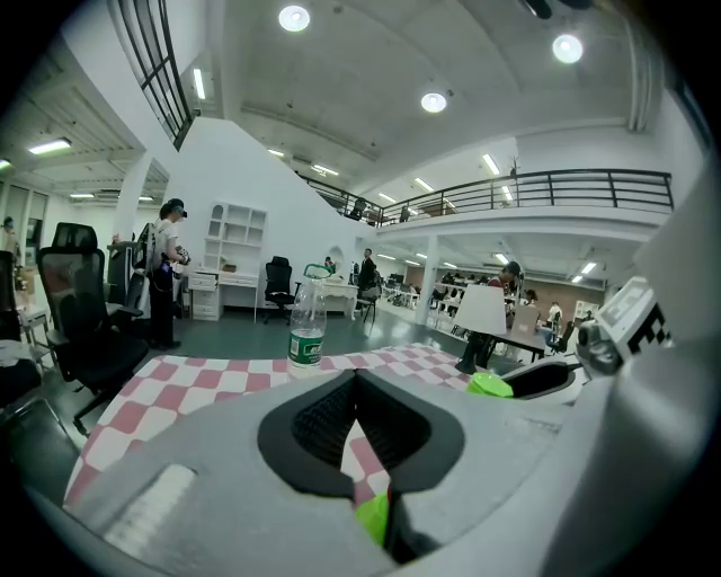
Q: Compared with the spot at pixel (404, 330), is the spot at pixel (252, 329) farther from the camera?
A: No.
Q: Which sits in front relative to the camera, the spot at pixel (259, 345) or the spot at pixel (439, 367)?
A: The spot at pixel (439, 367).
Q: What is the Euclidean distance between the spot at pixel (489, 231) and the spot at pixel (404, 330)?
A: 2.77 m.
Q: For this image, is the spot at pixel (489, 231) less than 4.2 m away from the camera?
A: Yes.
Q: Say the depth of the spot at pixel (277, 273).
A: 2.95 m.
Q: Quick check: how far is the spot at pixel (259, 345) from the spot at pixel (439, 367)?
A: 2.05 m.
